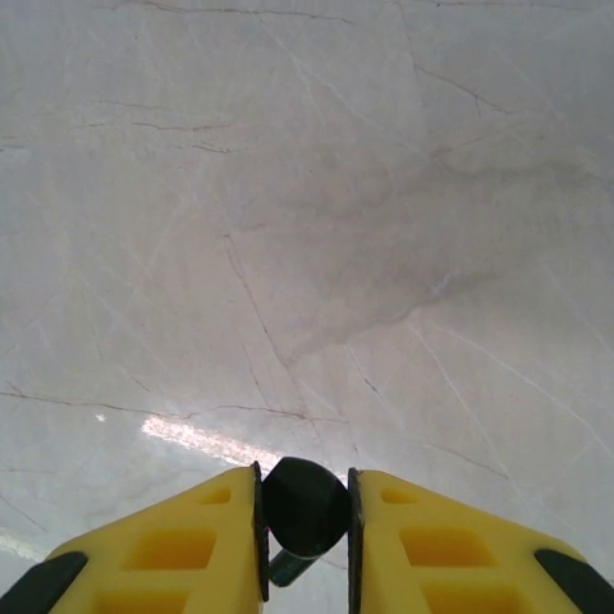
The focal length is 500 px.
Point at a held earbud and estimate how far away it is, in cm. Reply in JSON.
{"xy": [306, 503], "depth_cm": 8.4}
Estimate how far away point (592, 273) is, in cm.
13.0
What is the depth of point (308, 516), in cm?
8.4
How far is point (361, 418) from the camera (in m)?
0.149
